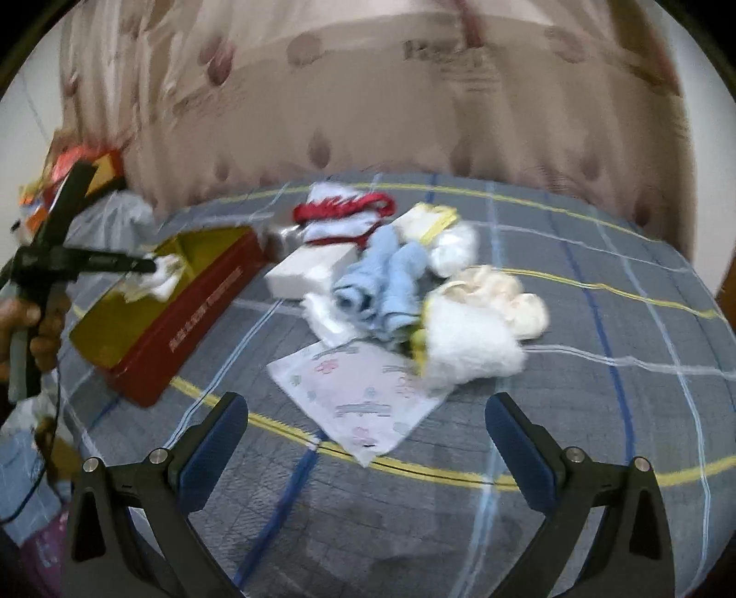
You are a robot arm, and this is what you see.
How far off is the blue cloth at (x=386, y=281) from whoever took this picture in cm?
19.4 centimeters.
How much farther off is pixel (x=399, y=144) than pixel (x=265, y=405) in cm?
28.2 centimeters.
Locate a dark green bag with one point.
Not in frame.
